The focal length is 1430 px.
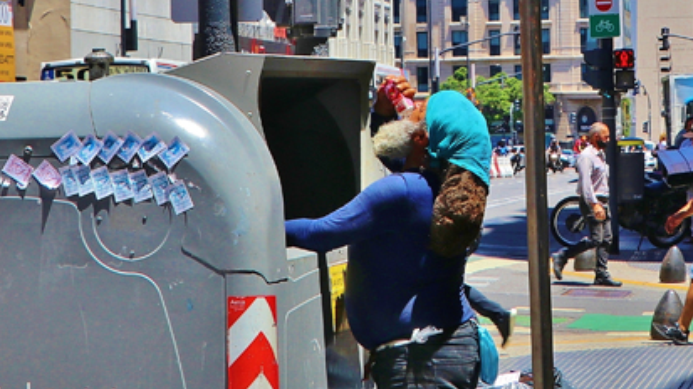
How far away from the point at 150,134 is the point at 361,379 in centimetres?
136

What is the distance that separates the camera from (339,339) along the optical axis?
188 inches

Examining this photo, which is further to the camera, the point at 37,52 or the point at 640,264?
the point at 37,52

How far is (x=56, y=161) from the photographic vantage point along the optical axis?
410 cm

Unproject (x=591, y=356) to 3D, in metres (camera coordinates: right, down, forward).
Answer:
(1.97, 1.31, 11.52)

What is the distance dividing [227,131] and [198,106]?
11cm

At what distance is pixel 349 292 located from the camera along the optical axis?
4.76m

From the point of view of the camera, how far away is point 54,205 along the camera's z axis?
4091 mm

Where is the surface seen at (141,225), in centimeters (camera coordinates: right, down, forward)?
(-58, 9, 406)

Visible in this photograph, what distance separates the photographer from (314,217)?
17.6 feet

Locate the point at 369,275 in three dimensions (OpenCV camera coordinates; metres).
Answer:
(0.08, 0.27, 4.69)

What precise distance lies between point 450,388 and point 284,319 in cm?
75

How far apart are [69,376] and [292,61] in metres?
1.25

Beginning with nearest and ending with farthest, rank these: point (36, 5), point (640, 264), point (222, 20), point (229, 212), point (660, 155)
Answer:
1. point (229, 212)
2. point (222, 20)
3. point (640, 264)
4. point (660, 155)
5. point (36, 5)

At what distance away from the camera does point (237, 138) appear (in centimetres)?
412

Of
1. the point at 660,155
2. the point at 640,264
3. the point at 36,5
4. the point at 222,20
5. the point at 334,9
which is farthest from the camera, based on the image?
the point at 36,5

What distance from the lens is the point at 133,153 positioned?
13.3 feet

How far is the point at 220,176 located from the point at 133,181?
25cm

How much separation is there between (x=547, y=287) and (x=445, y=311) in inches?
55.4

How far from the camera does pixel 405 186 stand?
15.2ft

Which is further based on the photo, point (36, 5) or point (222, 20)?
point (36, 5)

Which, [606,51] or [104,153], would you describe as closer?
[104,153]

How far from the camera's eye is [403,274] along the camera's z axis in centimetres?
467
